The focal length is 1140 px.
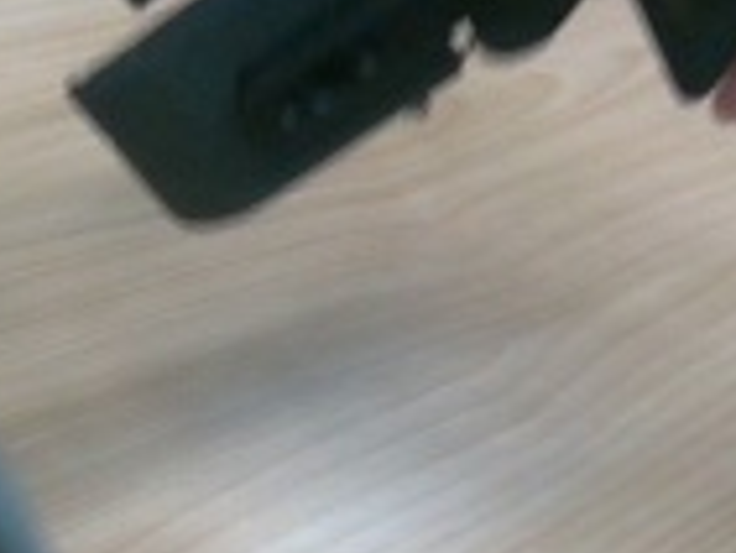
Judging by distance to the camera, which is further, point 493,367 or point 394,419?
point 493,367

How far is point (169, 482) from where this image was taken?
255 millimetres

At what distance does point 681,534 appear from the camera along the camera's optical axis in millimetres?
281

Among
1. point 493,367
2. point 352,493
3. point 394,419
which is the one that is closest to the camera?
point 352,493

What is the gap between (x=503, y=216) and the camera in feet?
1.169

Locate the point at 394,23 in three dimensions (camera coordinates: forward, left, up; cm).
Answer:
(12.6, -0.2, 2.7)

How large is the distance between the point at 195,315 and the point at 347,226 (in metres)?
0.060

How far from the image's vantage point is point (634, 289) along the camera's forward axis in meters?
0.345

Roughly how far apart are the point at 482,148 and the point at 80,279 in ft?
0.479

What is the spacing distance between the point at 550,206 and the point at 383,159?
5.4cm

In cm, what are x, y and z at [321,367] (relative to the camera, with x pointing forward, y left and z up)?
(29.3, 1.3, -2.4)

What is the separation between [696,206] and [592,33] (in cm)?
9.6

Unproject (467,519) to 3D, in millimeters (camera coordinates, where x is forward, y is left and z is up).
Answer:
(268, -23, -58)

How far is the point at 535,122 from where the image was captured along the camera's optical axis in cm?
39.7

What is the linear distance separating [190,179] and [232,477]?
14.0 centimetres

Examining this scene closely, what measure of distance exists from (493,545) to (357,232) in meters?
0.109

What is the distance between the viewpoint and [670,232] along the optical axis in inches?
14.55

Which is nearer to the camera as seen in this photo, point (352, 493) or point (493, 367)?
point (352, 493)

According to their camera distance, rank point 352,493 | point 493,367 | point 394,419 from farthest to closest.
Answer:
point 493,367 > point 394,419 > point 352,493

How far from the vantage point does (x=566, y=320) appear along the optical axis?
1.078 ft

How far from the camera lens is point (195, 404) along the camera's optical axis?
0.897 feet

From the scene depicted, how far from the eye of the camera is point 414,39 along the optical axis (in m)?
0.127
